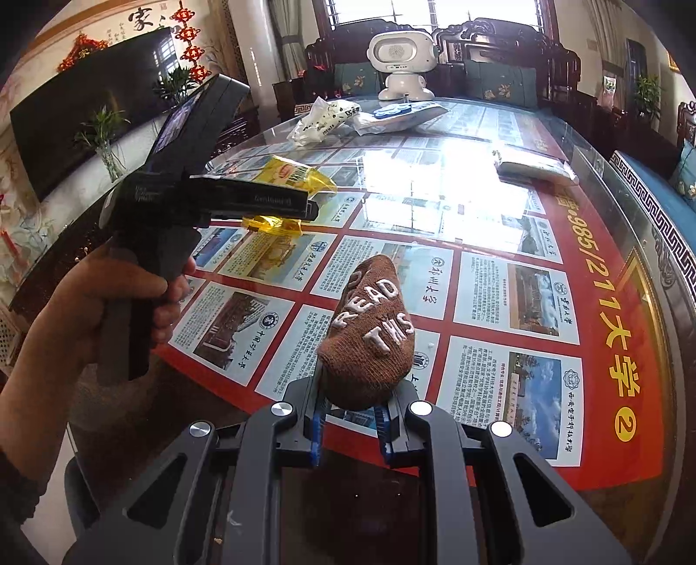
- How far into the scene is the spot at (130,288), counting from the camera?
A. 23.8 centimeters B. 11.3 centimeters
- B
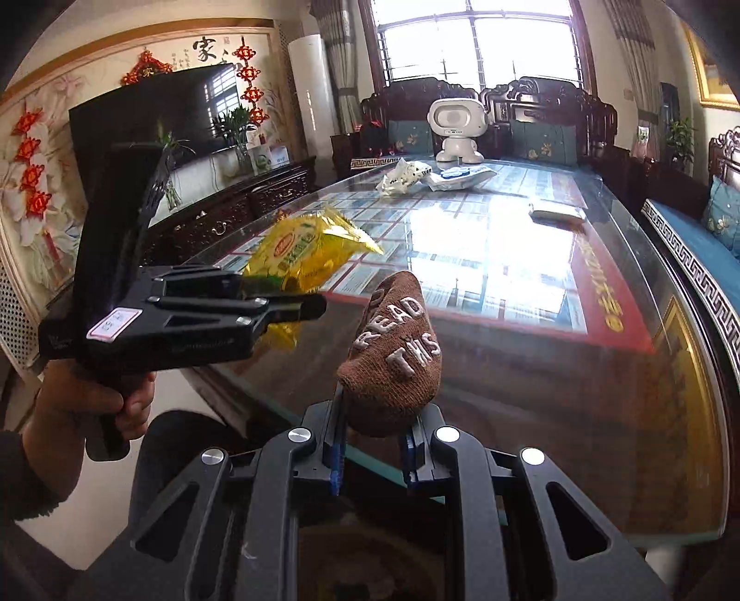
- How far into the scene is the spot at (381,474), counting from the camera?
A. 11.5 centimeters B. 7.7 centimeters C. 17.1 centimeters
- C
